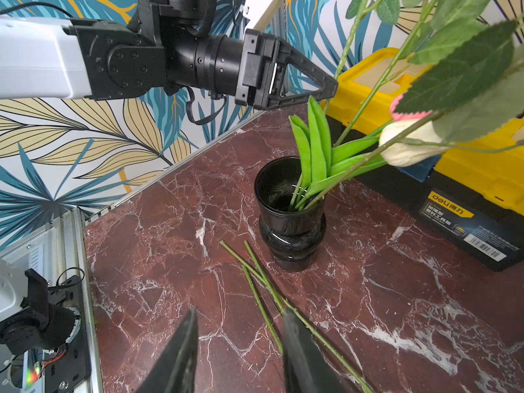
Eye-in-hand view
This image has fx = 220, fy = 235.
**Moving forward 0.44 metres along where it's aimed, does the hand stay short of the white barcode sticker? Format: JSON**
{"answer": false}

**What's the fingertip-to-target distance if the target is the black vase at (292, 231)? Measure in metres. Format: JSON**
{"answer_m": 0.208}

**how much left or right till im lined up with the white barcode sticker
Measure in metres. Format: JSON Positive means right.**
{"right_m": 0.345}

